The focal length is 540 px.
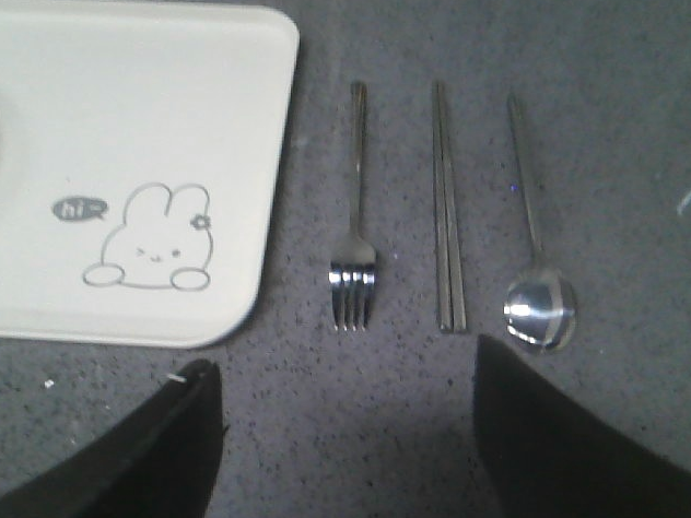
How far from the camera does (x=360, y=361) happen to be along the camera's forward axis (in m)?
0.271

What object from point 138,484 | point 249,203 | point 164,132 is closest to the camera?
point 138,484

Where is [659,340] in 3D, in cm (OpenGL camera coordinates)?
(16.0, -4.1, -27.9)

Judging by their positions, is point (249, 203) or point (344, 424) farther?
point (249, 203)

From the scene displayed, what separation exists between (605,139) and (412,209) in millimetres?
136

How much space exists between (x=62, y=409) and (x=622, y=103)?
0.377 metres

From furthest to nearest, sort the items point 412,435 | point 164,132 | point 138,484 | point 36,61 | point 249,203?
1. point 36,61
2. point 164,132
3. point 249,203
4. point 412,435
5. point 138,484

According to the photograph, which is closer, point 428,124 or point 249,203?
point 249,203

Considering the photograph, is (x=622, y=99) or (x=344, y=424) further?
(x=622, y=99)

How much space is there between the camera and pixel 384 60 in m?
0.380

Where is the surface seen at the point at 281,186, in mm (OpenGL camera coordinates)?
(-39, 44, -324)

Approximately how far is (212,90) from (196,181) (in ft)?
0.254

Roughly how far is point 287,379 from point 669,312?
7.94 inches

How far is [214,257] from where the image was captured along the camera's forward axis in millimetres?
298

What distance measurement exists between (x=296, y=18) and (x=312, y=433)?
0.994ft

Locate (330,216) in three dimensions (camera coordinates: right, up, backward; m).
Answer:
(-0.009, 0.025, -0.313)

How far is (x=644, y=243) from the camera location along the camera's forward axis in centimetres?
30.7

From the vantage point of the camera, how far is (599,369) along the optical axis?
27.1cm

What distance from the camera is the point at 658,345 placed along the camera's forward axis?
0.909 feet

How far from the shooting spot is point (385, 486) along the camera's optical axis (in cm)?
24.3

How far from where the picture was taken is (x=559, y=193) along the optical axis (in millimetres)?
323

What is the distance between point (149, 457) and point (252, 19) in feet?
1.221

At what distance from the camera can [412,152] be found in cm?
33.8
